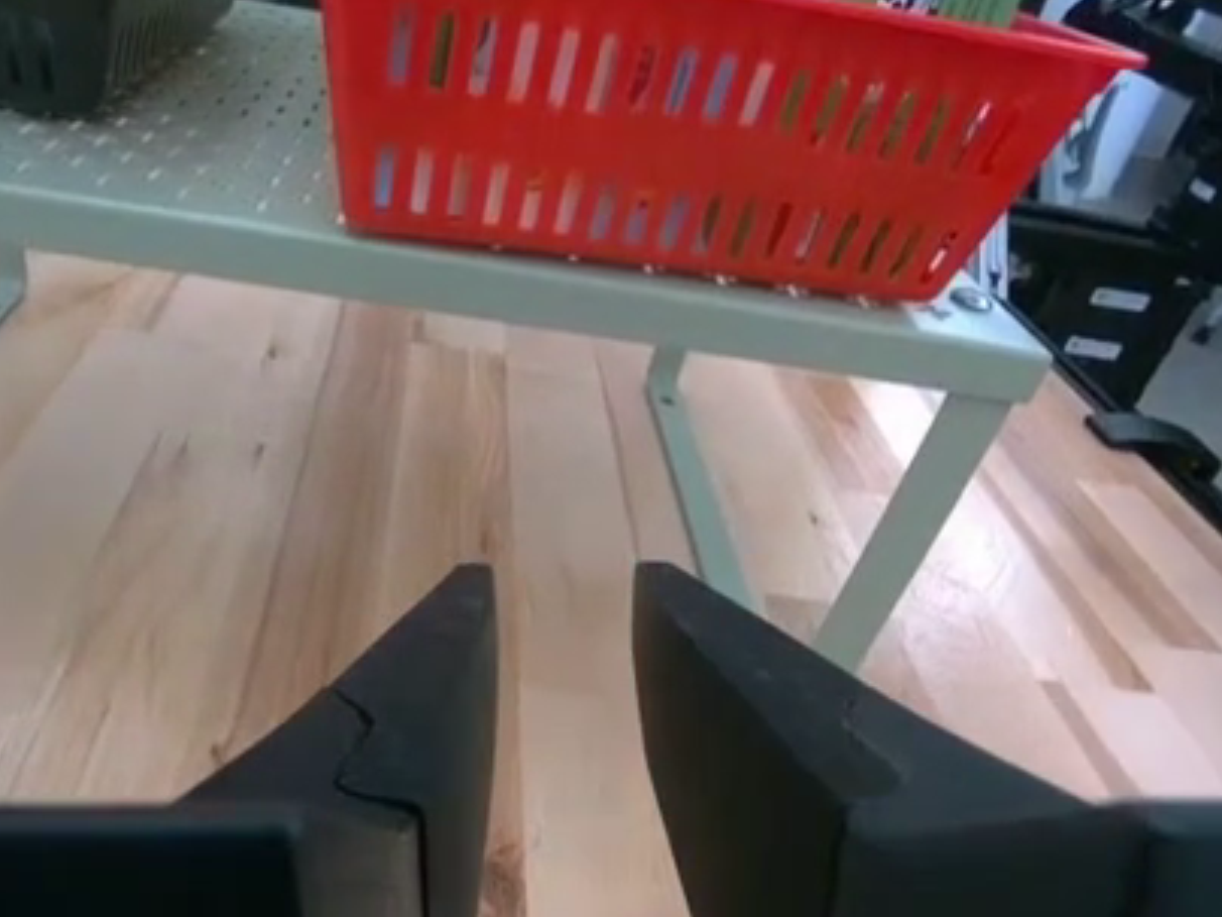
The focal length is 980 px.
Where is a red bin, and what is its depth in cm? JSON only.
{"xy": [691, 131], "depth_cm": 18.2}
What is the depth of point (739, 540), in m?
0.36
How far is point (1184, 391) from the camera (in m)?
2.87
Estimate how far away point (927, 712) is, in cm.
30.5
